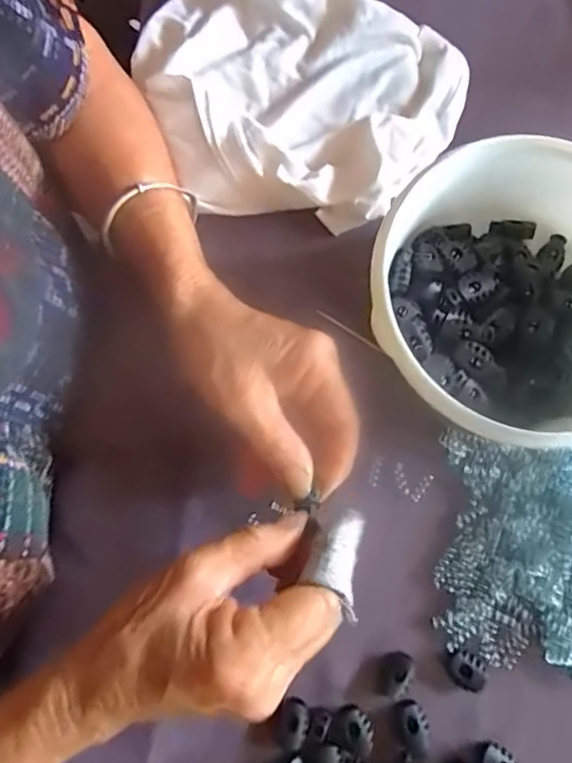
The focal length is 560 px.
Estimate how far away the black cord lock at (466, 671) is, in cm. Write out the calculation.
Opposite edges: (466, 650), (466, 691)
Physical span ≈ 2.2 cm
Span in pixels = 691 − 650 = 41 px
Depth = focal length × physical span / span in pixels = 560 × 2.2 / 41 = 30.0 cm
